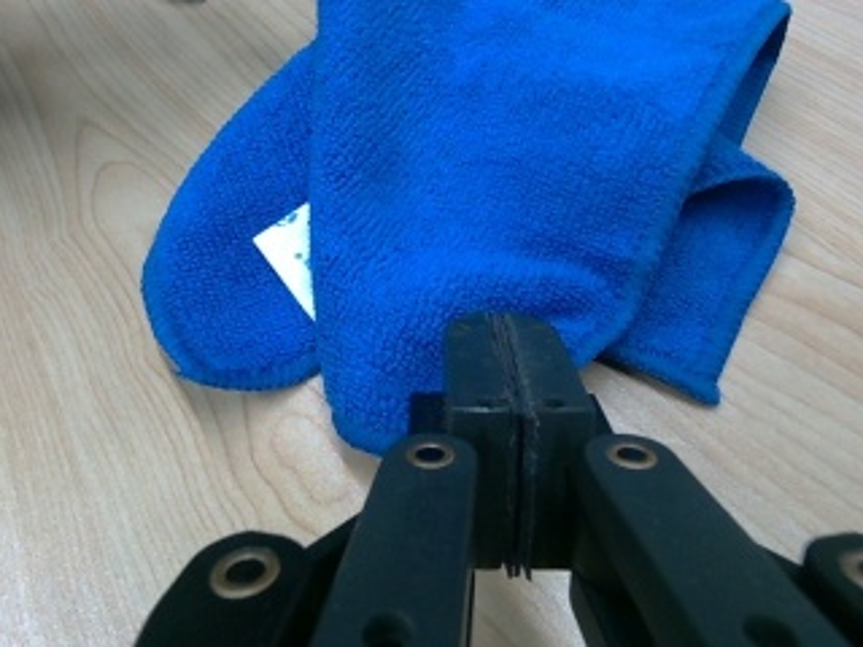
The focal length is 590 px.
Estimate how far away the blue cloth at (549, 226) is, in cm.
14.5
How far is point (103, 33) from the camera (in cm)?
24.1
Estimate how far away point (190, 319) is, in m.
0.138
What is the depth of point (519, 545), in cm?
8.2
